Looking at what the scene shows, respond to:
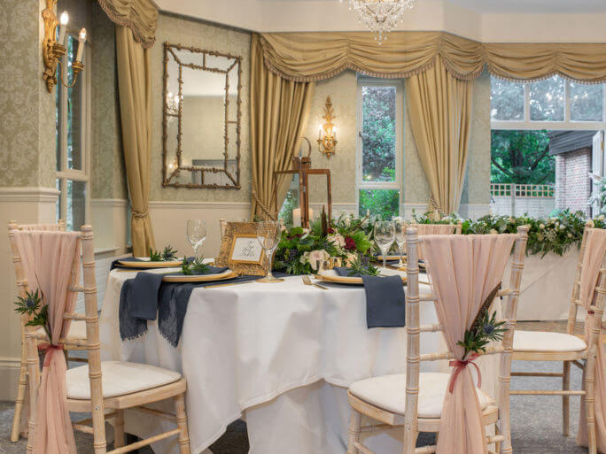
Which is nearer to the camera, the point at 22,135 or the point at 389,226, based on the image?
the point at 389,226

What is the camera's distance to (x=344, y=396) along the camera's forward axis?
2.11m

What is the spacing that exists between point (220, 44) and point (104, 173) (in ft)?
6.59

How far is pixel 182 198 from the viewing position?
18.9ft

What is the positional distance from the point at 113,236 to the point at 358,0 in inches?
117

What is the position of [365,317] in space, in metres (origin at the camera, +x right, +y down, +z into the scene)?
(0.22, 0.32, 2.00)

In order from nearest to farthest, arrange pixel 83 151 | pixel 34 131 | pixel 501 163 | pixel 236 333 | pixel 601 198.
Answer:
pixel 236 333 < pixel 34 131 < pixel 83 151 < pixel 601 198 < pixel 501 163

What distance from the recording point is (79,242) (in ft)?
6.20

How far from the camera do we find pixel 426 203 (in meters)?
6.79

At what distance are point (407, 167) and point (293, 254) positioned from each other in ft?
15.0

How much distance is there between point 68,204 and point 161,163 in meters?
1.20

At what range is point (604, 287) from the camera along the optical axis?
2291 mm

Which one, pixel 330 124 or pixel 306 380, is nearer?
pixel 306 380

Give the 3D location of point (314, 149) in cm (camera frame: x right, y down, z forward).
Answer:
(14, -93, 667)

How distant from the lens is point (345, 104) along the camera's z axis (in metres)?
6.64

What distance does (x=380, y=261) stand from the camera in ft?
9.52

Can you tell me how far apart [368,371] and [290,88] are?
16.4ft

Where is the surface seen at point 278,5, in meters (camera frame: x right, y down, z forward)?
(-0.28, -2.55, 6.45)

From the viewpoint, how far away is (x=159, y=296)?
211 cm

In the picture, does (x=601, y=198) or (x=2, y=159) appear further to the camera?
(x=601, y=198)

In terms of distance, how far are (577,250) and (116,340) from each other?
429 centimetres

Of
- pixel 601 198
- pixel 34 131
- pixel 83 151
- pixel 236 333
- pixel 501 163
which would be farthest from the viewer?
pixel 501 163

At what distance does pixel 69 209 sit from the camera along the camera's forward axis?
4.63 meters
